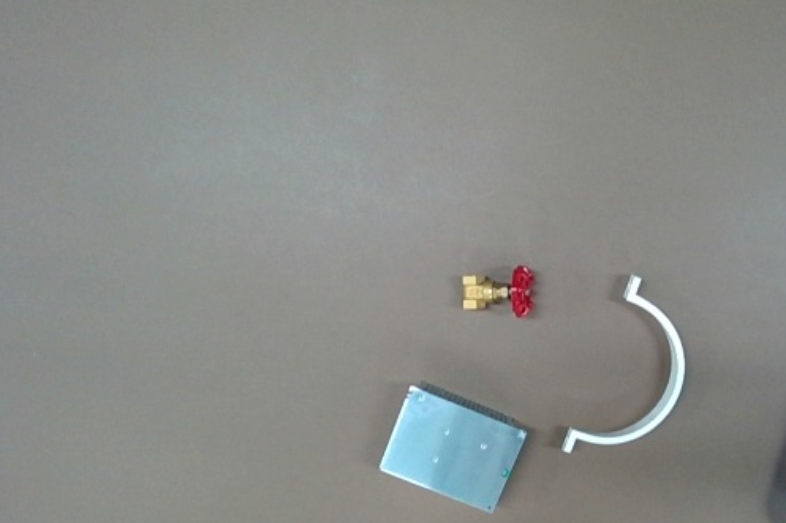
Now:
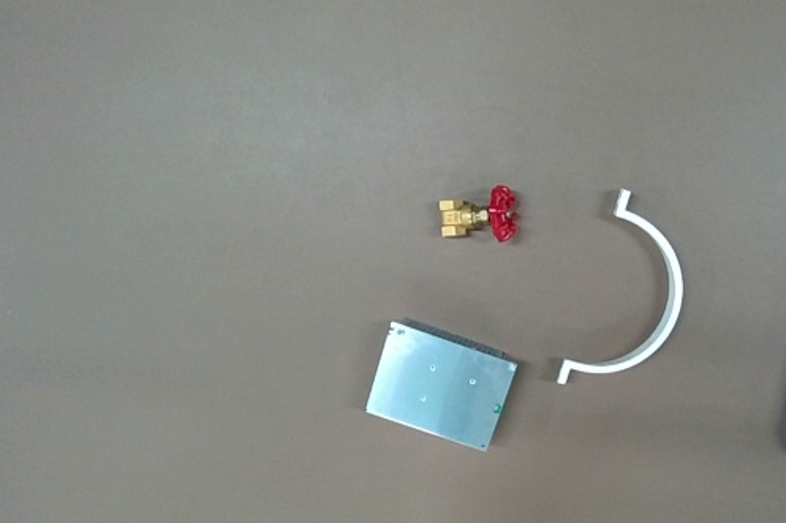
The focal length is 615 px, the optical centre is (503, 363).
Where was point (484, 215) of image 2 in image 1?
[505, 292]
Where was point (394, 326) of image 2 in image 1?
[412, 390]
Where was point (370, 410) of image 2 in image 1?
[383, 467]
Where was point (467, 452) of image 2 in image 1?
[473, 513]
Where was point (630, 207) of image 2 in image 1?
[639, 292]
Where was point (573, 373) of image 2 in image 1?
[578, 443]
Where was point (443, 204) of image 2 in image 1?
[466, 279]
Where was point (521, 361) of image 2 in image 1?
[530, 428]
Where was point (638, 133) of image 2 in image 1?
[650, 225]
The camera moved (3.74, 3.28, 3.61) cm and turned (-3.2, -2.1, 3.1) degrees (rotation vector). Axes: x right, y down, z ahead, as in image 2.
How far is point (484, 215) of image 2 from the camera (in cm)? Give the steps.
Same point in image 1: (505, 292)
Lens distortion: small
With the camera's turn undone = (505, 292) rotated by (3.2, 2.1, -3.1) degrees = (523, 256)
Parallax in y = 256 − 215 = 41 px
Pixels from centre = 256 − 363 = -107 px
Depth = (focal length × move down − pixels from centre × move ahead) ÷ parallax = (615 × 3.28 − (-107) × 3.61) ÷ 41 = (2017.2 − (-386.27)) ÷ 41 = 2403.47 ÷ 41 = 58.6 cm
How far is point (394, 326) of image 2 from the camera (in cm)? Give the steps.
Same point in image 1: (412, 390)
Lens distortion: small
With the camera's turn undone = (412, 390) rotated by (3.2, 2.1, -3.1) degrees = (436, 360)
Parallax in x = 436 − 394 = 42 px
Pixels from centre = 436 − 503 = -67 px
Depth = (focal length × move right − pixels from centre × move ahead) ÷ parallax = (615 × 3.74 − (-67) × 3.61) ÷ 42 = (2300.1 − (-241.87)) ÷ 42 = 2541.97 ÷ 42 = 60.5 cm
